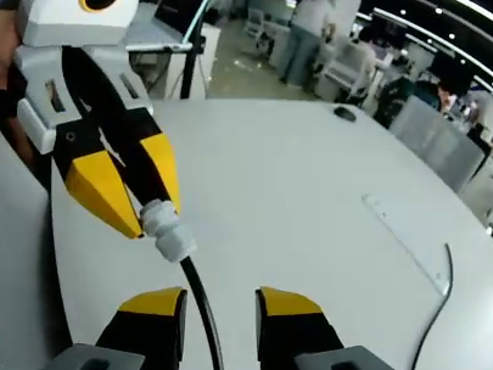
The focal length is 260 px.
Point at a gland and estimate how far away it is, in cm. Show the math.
Pixel: (166, 228)
Opposite edges: (148, 202), (184, 258)
Size in pixels = sqrt((184 - 148)^2 + (258 - 202)^2) = 67 px
Actual size ≈ 3.2 cm
Depth = focal length * actual size / size in pixels = 260 * 3.2 / 67 = 12.4 cm
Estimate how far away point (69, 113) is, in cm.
11.9
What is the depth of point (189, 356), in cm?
21.3
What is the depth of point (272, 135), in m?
0.621
